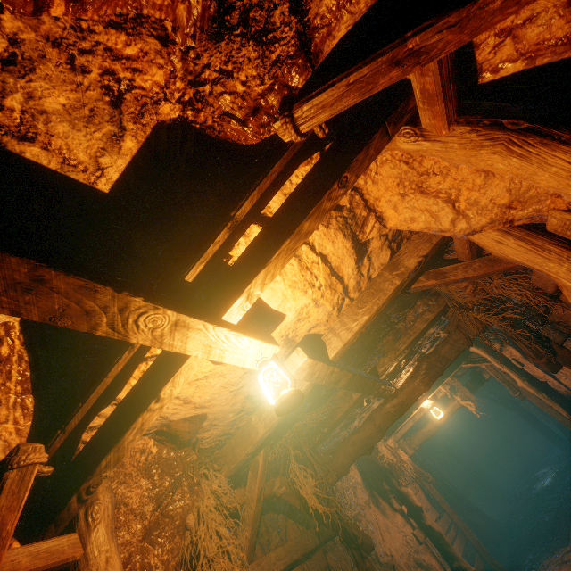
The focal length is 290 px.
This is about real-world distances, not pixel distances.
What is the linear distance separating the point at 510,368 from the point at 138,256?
8403 mm

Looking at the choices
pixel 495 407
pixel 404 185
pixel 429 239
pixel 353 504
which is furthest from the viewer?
pixel 495 407

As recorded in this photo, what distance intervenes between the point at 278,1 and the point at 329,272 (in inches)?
79.4

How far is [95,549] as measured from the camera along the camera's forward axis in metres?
2.27

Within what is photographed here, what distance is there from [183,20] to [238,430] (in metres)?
3.75

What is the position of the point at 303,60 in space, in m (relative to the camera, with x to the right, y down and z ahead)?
(0.09, -1.06, 1.35)

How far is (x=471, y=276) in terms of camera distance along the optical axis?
317cm

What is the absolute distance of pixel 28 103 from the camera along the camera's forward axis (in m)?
1.19

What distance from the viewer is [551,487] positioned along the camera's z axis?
11977mm

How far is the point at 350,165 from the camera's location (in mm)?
1803

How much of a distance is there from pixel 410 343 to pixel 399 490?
5.05m

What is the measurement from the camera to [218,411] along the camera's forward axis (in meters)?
3.37

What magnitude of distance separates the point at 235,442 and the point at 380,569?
14.1ft

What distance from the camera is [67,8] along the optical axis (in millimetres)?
1100

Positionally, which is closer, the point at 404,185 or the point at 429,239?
the point at 404,185

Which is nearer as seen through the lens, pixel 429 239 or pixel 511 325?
pixel 429 239

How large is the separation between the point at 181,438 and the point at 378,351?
11.4 feet

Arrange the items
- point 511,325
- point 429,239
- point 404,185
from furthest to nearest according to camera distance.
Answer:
point 511,325 → point 429,239 → point 404,185

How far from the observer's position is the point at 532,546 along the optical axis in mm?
9094

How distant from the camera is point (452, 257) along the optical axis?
354 centimetres

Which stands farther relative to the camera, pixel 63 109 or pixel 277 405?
pixel 277 405

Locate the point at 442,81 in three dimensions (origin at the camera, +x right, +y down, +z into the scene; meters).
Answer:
(0.83, -1.08, 1.51)

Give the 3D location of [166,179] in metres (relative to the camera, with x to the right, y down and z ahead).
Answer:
(-0.73, -0.65, 1.74)
